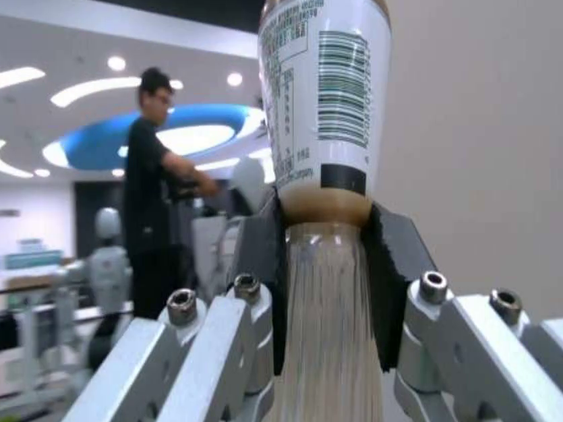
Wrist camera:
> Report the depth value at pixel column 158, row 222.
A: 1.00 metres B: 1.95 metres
B
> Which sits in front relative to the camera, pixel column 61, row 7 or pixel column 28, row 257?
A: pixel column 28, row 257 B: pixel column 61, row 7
B
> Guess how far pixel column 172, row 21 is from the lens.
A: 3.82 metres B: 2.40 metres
A
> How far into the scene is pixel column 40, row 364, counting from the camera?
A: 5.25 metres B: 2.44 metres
B
